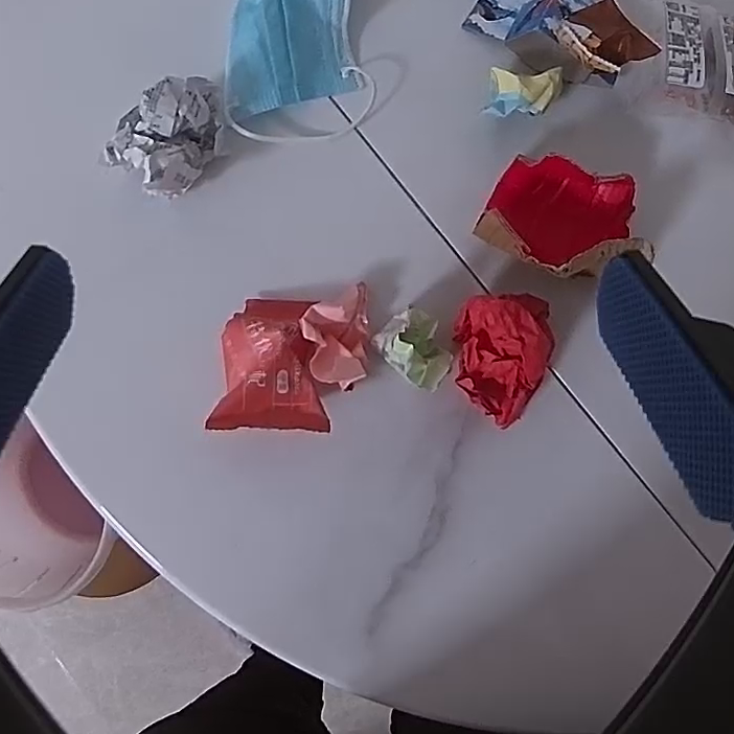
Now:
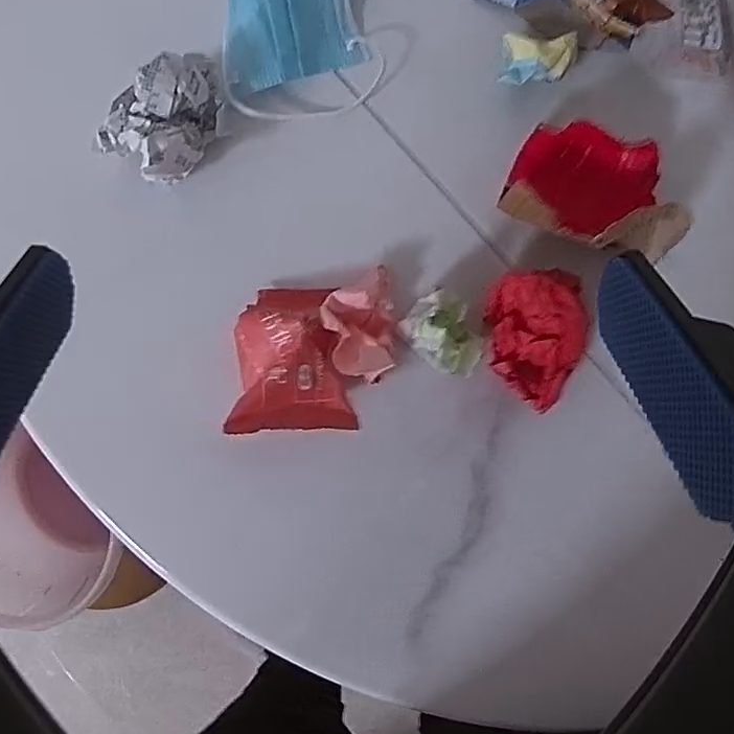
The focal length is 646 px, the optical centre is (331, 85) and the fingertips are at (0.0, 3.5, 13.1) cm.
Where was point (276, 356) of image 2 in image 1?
[258, 361]
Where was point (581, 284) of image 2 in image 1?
[550, 309]
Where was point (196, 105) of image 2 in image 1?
[196, 126]
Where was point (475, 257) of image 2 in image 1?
[450, 279]
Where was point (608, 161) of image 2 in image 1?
[583, 194]
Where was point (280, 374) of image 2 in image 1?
[260, 378]
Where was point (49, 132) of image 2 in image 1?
[60, 142]
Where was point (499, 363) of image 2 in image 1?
[464, 379]
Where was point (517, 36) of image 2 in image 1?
[503, 69]
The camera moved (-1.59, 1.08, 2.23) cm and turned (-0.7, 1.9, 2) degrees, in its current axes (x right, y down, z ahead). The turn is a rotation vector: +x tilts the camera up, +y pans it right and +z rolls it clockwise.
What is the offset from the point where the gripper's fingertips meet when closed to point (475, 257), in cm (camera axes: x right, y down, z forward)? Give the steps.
In image 1: (450, 279)
Lens distortion: small
Corrected for the turn = (450, 279) rotated by (0.7, -1.9, -2) degrees = (434, 266)
Parallax in x = 434 - 475 = -41 px
Pixels from centre = 434 - 331 = 103 px
Depth = (focal length × move right - pixels from centre × move ahead) / parallax = (646 × (-1.59) - 103 × 2.23) / (-41) = (-1027.14 - 229.69) / (-41) = -1256.83 / (-41) = 30.7 cm
Right of the camera ≈ 7.1 cm
Down from the camera ≈ 8.6 cm
From the fingertips = (right, down, depth) - fingertips = (7.1, 8.6, 30.7) - (0.0, 3.5, 13.1) = (7.1, 5.1, 17.6) cm
Between the fingers? no
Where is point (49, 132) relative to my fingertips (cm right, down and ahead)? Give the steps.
In image 1: (60, 142)
Lens distortion: too large to triangulate
Estimated depth ≈ 34.5 cm
Right of the camera ≈ -16.2 cm
Down from the camera ≈ 2.7 cm
From the fingertips = (right, down, depth) - fingertips = (-16.2, 2.7, 34.5) - (0.0, 3.5, 13.1) = (-16.2, -0.8, 21.4) cm
Between the fingers? no
